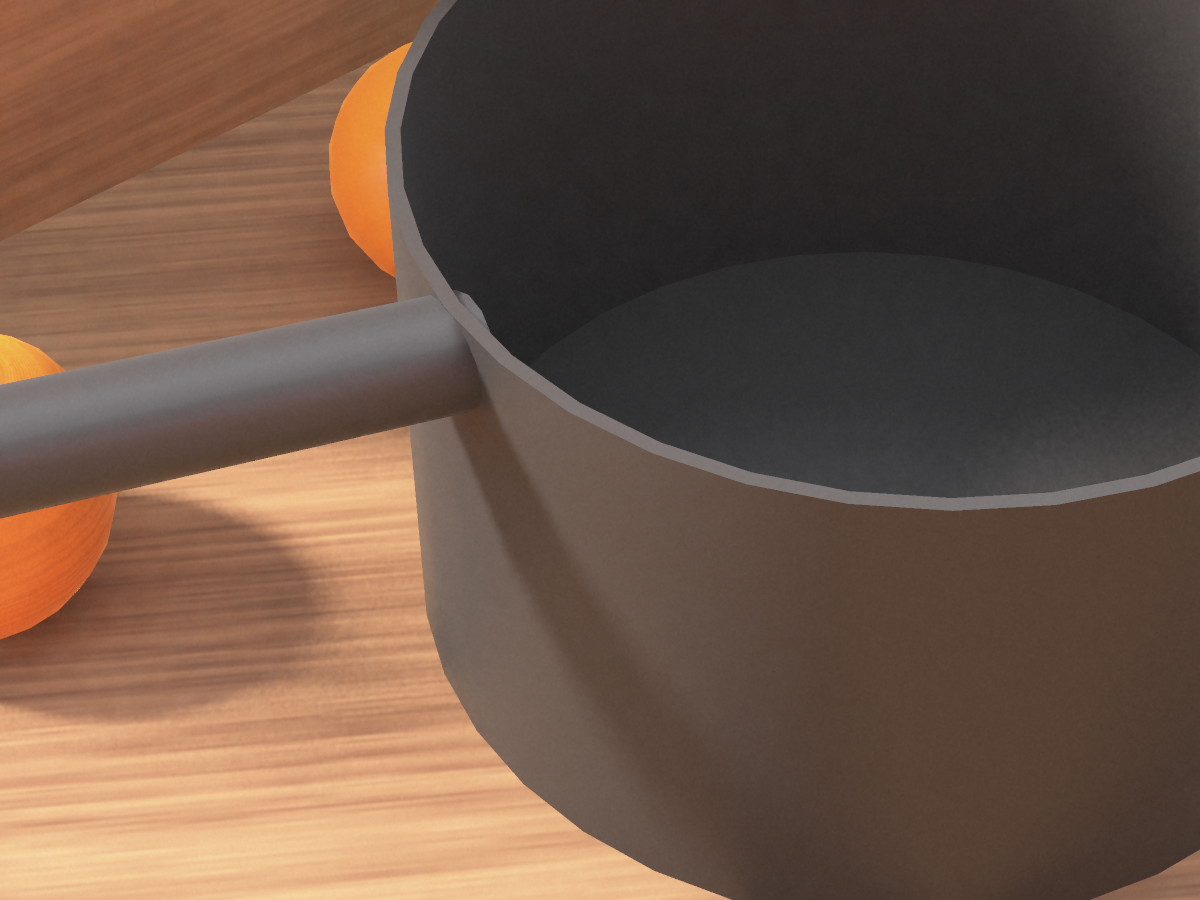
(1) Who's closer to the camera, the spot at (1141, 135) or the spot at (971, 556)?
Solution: Of the two, the spot at (1141, 135) and the spot at (971, 556), the one nearest the camera is the spot at (971, 556).
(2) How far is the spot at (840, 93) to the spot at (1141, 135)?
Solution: The real-world distance between the spot at (840, 93) and the spot at (1141, 135) is approximately 0.066 m.
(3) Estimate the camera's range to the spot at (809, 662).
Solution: As far as I can tell, the spot at (809, 662) is 0.609 m from the camera.
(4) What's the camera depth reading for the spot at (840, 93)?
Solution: The image puts the spot at (840, 93) at a depth of 0.762 m.
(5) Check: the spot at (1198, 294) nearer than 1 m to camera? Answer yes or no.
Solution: yes
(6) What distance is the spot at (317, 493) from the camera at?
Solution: Along the camera's viewing axis, the spot at (317, 493) is 0.743 m out.
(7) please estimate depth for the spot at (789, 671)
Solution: From where the picture was taken, the spot at (789, 671) is about 0.612 m away.
